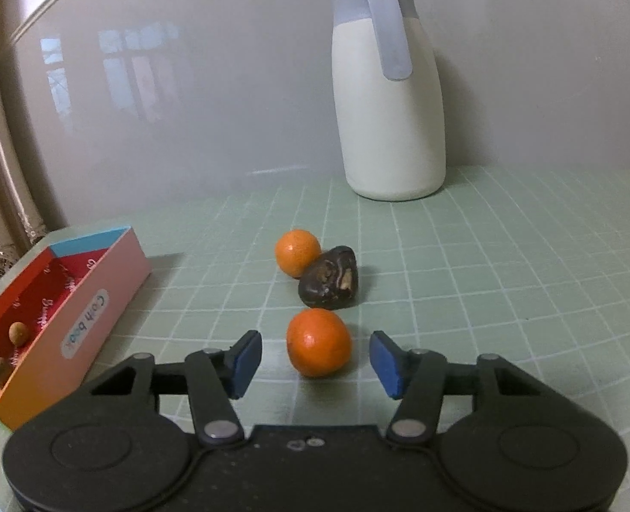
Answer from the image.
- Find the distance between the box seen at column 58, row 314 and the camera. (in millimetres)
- ~182 millimetres
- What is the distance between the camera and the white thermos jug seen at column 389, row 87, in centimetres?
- ~28.4 centimetres
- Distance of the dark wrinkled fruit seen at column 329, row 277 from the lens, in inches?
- ~8.7 inches
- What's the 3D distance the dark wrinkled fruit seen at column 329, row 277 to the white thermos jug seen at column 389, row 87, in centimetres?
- ~20.8 centimetres
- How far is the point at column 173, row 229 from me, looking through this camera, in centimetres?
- ~41.5 centimetres
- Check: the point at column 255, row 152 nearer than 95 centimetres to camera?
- Yes
